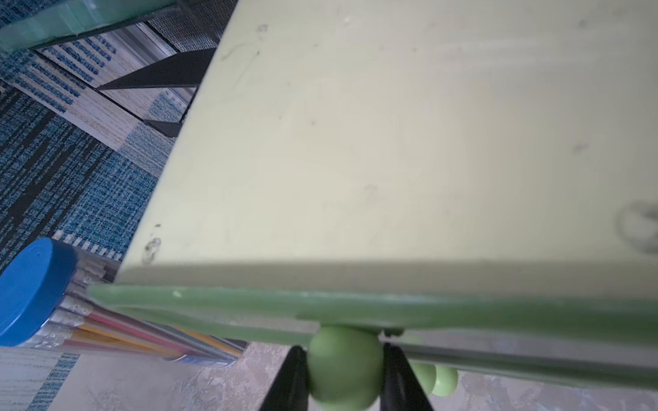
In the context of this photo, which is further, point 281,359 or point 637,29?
point 281,359

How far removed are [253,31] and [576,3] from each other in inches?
5.32

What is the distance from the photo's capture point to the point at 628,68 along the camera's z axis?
6.6 centimetres

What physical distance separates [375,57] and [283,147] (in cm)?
4.4

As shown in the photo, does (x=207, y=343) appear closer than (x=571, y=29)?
No

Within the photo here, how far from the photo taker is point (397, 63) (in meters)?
0.10

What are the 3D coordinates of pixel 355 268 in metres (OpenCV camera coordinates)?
(0.007, 0.014, 0.074)

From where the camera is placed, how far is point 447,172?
0.07 m

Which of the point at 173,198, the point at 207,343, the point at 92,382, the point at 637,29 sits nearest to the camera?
the point at 637,29

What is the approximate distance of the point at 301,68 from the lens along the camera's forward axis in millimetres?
121

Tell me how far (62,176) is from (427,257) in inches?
24.18

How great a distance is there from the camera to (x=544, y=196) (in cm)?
6.2

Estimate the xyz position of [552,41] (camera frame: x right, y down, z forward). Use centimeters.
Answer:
(6.2, -4.2, 7.8)

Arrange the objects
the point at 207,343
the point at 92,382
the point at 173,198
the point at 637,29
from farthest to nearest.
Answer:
1. the point at 92,382
2. the point at 207,343
3. the point at 173,198
4. the point at 637,29

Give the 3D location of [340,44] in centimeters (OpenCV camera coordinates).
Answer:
(0.5, -6.0, 11.7)

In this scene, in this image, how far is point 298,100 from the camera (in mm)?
112

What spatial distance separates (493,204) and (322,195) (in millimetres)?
44

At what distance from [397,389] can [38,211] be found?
612 mm

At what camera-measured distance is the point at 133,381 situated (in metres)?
0.42

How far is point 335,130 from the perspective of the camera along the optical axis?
0.10 metres

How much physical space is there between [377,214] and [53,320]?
251 mm

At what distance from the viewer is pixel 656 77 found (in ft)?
0.21

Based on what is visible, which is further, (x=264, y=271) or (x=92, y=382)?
(x=92, y=382)
